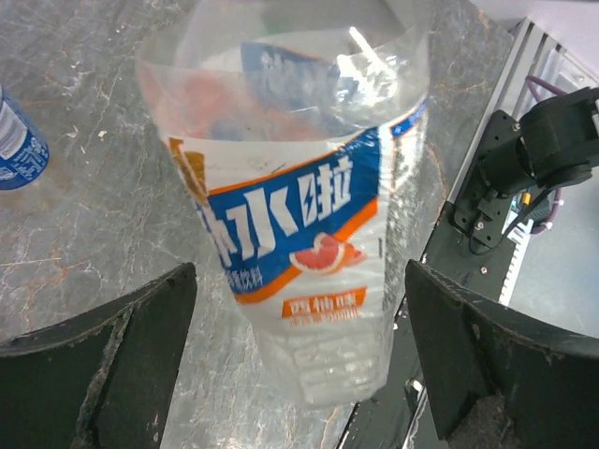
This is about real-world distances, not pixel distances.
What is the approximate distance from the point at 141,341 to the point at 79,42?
38.5 cm

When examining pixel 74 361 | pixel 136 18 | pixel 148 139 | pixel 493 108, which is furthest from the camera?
pixel 493 108

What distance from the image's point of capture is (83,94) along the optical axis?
1.153 feet

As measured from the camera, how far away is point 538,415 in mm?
66

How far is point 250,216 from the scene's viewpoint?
0.283 ft

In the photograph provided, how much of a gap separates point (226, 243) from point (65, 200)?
30.2 centimetres

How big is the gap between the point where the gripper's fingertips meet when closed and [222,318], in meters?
0.219

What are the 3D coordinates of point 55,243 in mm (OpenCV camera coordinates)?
(-217, 16, 316)

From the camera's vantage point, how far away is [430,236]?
1.438 feet

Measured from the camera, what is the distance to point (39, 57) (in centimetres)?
34.7

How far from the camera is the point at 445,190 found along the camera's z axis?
0.460 m

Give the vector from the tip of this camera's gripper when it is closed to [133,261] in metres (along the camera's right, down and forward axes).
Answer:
(-0.154, 0.013, 0.182)

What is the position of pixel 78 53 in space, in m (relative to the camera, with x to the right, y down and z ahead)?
(-0.225, -0.170, 0.359)

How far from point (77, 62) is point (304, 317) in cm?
38.2

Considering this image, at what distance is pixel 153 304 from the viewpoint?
0.348ft

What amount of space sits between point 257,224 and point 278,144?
0.020 metres

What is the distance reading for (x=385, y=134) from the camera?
2.99 inches

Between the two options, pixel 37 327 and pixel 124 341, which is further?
pixel 37 327

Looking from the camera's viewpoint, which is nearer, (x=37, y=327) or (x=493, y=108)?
(x=37, y=327)

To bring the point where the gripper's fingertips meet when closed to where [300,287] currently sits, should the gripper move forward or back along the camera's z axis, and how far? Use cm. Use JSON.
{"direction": "back", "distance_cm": 4.7}

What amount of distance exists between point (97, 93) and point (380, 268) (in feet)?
1.203

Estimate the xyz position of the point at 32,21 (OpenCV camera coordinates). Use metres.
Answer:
(-0.264, -0.197, 0.352)

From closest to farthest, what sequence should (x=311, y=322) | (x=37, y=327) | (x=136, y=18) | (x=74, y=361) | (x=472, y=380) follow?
1. (x=74, y=361)
2. (x=472, y=380)
3. (x=311, y=322)
4. (x=37, y=327)
5. (x=136, y=18)

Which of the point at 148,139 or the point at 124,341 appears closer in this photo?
the point at 124,341

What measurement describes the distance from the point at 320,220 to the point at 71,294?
30.7 cm

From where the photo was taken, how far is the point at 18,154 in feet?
0.758

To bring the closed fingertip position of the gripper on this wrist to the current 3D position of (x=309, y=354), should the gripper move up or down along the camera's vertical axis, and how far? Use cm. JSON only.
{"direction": "down", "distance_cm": 2.5}
